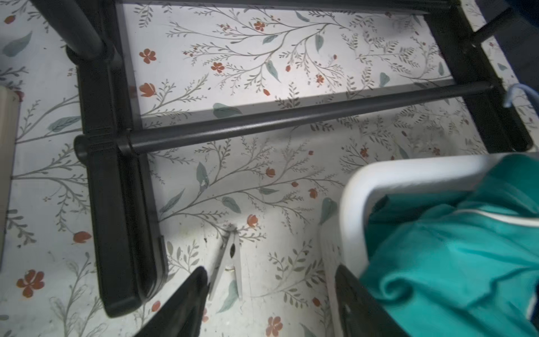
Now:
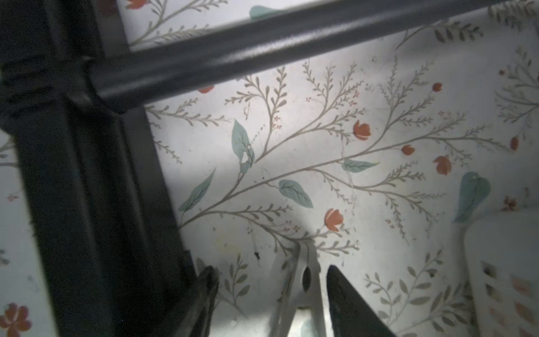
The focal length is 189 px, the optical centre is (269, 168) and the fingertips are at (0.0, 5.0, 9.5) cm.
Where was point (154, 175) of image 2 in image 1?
[149, 190]
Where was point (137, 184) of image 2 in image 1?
[144, 195]
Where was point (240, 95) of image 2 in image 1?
[203, 148]
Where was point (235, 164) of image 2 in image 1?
[197, 186]
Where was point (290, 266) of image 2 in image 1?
[224, 246]
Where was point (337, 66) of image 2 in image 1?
[259, 138]
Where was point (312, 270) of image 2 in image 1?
[236, 246]
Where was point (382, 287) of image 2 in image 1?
[278, 261]
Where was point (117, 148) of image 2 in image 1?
[135, 174]
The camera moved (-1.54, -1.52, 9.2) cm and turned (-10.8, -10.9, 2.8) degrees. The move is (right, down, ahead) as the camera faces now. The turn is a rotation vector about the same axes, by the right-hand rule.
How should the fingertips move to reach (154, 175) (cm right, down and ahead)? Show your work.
In image 1: (149, 190)
Lens distortion: small
Corrected for the turn = (149, 190) rotated by (10.8, 10.9, -2.8) degrees = (195, 158)
Shift in x = 195 - 154 = 41 px
Pixels from centre = 195 - 269 = -74 px
Depth = (focal length · move right - pixels from centre · move ahead) / shift = (189 · (-1.54) - (-74) · 9.2) / 41 = (-291.06 - (-680.8)) / 41 = 389.74 / 41 = 9.5 cm
Right of the camera = (x - centre x) · depth / focal length = (154 - 269) · 9.5 / 189 = -5.8 cm
Down from the camera = (y - centre y) · depth / focal length = (175 - 168) · 9.5 / 189 = 0.4 cm
From the fingertips = (right, down, depth) - fingertips = (-5.8, 0.4, 9.5) - (0.0, 5.0, 9.5) = (-5.8, -4.6, 0.0) cm
Between the fingers? no
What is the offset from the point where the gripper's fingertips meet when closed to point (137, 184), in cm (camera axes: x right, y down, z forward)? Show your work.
In image 1: (144, 195)
Lens distortion: small
Corrected for the turn = (144, 195) rotated by (10.8, 10.9, -2.8) degrees = (192, 163)
Shift in x = 192 - 137 = 55 px
Pixels from centre = 192 - 269 = -77 px
Depth = (focal length · move right - pixels from centre · move ahead) / shift = (189 · (-1.54) - (-77) · 9.2) / 55 = (-291.06 - (-708.4)) / 55 = 417.34 / 55 = 7.6 cm
Right of the camera = (x - centre x) · depth / focal length = (137 - 269) · 7.6 / 189 = -5.3 cm
Down from the camera = (y - centre y) · depth / focal length = (184 - 168) · 7.6 / 189 = 0.6 cm
From the fingertips = (right, down, depth) - fingertips = (-5.3, 0.6, 7.6) - (0.0, 5.0, 9.5) = (-5.3, -4.4, -1.9) cm
Between the fingers? no
